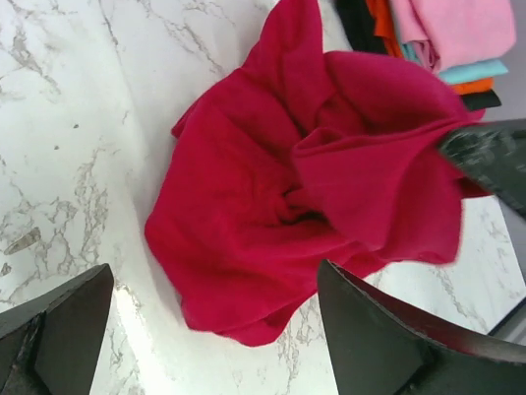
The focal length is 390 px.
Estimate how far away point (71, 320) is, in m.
0.108
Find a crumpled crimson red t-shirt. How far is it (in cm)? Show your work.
Location: (291, 204)
Endpoints: (204, 330), (416, 65)
Apparent size = sqrt((416 - 204)**2 + (330 - 65)**2) = 339 px
True size ~ 20.2 cm
Depth = focal length * true size / apparent size = 390 * 20.2 / 339 = 23.2 cm
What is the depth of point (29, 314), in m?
0.094
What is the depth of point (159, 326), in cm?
29.6
